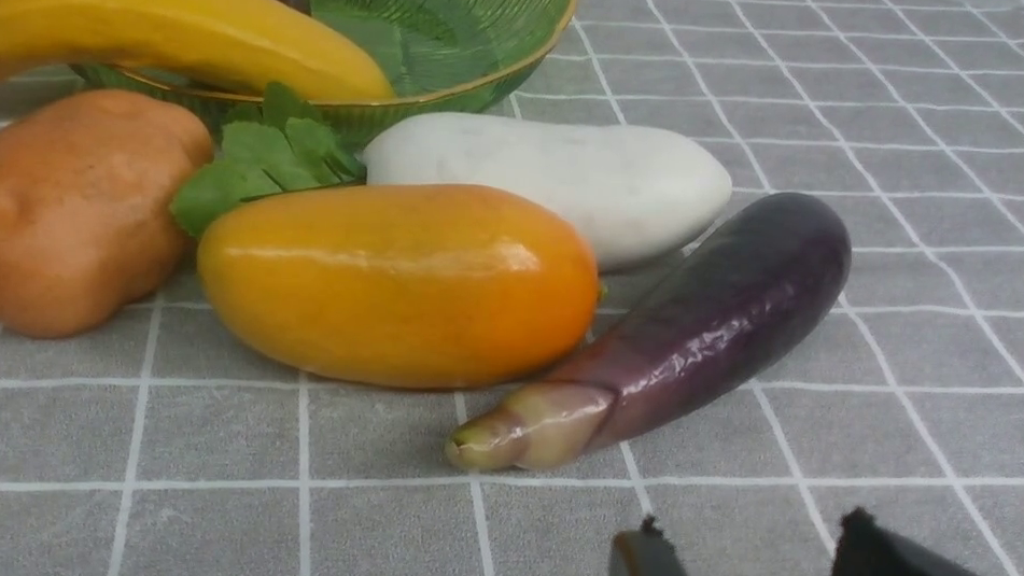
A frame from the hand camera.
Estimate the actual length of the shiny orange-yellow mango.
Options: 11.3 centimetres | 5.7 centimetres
11.3 centimetres

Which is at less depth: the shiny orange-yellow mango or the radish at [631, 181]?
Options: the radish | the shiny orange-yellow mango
the shiny orange-yellow mango

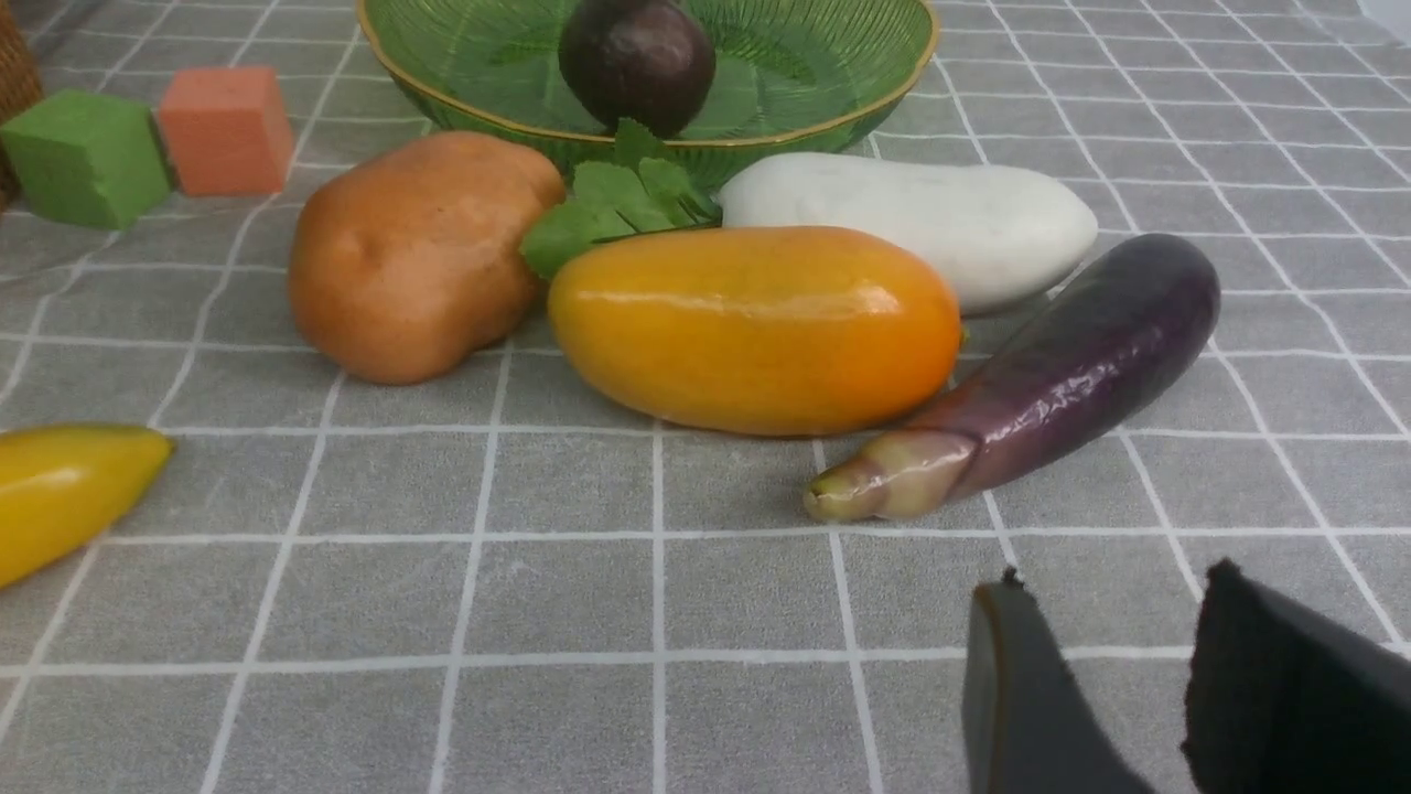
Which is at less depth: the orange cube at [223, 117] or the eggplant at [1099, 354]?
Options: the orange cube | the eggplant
the eggplant

